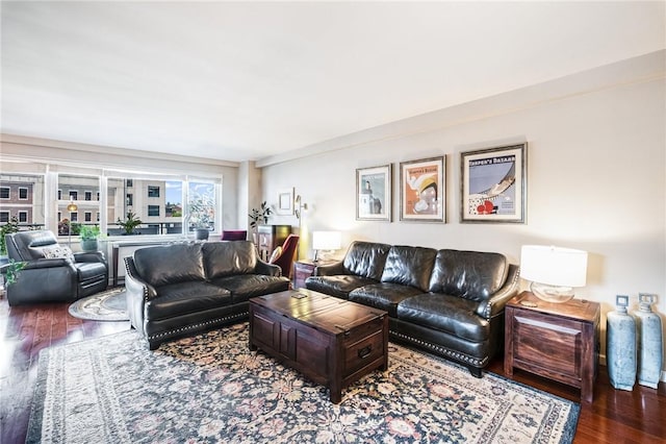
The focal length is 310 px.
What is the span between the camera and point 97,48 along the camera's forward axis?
2.36 metres

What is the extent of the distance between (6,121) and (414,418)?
600 cm

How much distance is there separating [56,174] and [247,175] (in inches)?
131

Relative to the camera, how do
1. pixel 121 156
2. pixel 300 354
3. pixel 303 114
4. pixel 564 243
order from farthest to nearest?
pixel 121 156 → pixel 303 114 → pixel 564 243 → pixel 300 354

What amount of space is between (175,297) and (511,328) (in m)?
3.18

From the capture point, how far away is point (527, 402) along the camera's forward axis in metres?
2.19

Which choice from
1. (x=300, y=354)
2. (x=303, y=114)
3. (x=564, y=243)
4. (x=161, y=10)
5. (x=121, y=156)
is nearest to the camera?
(x=161, y=10)

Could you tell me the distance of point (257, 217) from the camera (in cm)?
712

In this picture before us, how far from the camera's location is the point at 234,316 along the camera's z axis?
3.60 metres

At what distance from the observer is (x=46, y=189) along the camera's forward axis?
5.34 metres

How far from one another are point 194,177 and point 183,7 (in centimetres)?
559

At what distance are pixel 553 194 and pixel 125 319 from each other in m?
5.03

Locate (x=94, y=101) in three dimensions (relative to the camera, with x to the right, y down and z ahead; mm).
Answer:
(-2660, -1339, 3441)

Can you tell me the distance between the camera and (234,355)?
2.86 m

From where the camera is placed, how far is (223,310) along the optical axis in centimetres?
348

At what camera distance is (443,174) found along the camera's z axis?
12.5ft

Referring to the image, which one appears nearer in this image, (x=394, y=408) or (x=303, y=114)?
(x=394, y=408)

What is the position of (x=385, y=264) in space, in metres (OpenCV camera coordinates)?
(0.69, 0.55, 4.06)

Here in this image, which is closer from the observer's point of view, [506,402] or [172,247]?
[506,402]

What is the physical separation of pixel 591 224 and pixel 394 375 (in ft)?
7.28

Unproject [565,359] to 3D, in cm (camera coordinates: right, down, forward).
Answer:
(174, 102, 231)

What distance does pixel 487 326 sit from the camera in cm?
254

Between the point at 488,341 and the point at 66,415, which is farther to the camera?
the point at 488,341
